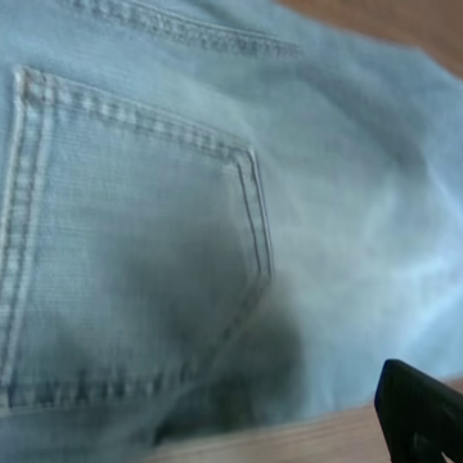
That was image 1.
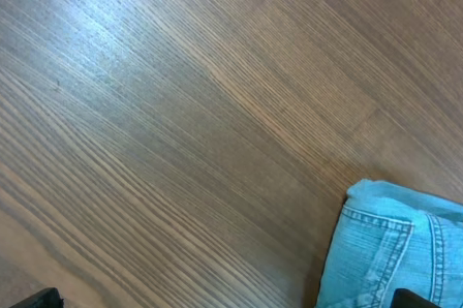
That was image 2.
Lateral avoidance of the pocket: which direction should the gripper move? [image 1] Right
